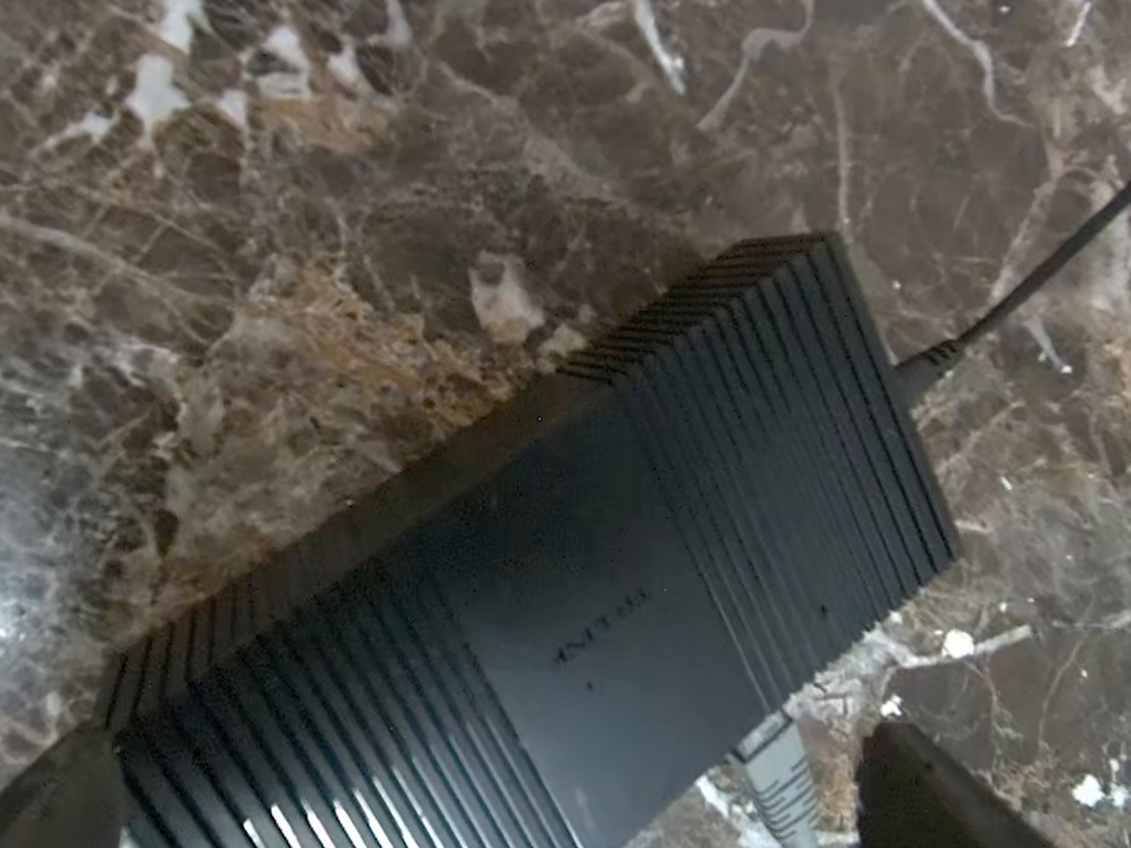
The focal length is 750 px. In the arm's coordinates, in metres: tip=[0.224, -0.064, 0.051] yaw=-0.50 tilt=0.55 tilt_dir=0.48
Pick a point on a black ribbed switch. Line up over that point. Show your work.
Black ribbed switch: at (583, 583)
Spot straight below the gripper: (439, 712)
Offset right in the image ≈ 0.024 m
Offset up in the image ≈ 0.015 m
Image right, in the arm's axes = (cos(yaw), sin(yaw)) = (cos(-0.50), sin(-0.50)) = (0.878, -0.479)
Image up, in the arm's axes = (-sin(yaw), cos(yaw)) = (0.479, 0.878)
Move = offset right × image right + offset up × image up = 0.024 × (0.878, -0.479) + 0.015 × (0.479, 0.878) = (0.028, 0.002) m
Target = tip + move = (0.224, -0.064) + (0.028, 0.002) = (0.252, -0.062) m
Distance to move = √(0.028² + 0.002²) = 0.028 m
Lined up already (within 0.02 m)? 0.028 ≥ 0.02, so no
